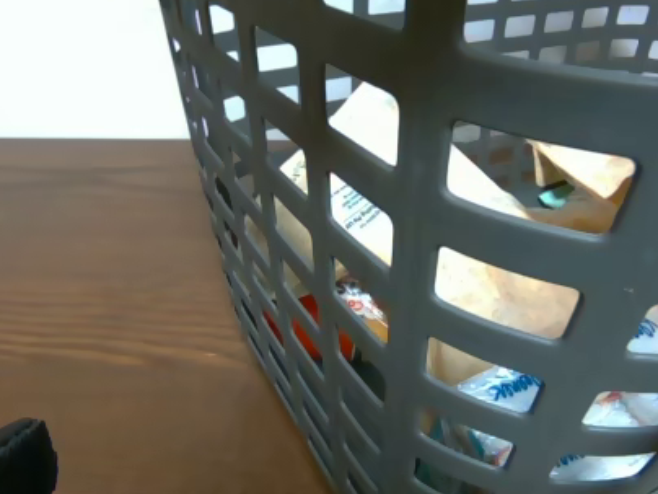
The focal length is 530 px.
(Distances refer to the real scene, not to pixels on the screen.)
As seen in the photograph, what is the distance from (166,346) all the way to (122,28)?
1.220 feet

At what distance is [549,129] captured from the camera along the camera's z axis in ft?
0.228

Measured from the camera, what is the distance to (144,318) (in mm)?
355

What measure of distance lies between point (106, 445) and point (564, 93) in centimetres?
28.2

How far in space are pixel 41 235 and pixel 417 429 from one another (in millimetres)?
409

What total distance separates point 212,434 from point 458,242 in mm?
235

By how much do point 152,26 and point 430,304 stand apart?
53.8 centimetres

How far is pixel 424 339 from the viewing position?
0.355 feet

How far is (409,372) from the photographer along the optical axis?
117 millimetres

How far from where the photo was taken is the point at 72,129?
0.600 m

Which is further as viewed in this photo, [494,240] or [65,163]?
[65,163]

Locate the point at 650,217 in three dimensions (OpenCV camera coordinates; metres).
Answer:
(0.042, -0.004, 0.070)

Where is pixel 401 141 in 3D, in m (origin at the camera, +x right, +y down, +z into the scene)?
(0.011, -0.017, 0.085)

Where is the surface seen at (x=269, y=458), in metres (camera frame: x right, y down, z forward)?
(-0.031, 0.111, 0.271)

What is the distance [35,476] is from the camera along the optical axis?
0.256ft

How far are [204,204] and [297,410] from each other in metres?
0.294

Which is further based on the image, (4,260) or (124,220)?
(124,220)

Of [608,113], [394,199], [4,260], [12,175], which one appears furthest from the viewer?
[12,175]

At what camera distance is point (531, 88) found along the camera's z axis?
67mm

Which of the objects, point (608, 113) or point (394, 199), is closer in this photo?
point (608, 113)

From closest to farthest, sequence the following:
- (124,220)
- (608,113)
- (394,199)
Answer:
(608,113) → (394,199) → (124,220)

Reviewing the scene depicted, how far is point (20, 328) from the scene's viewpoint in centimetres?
34.3

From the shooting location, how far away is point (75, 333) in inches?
13.41
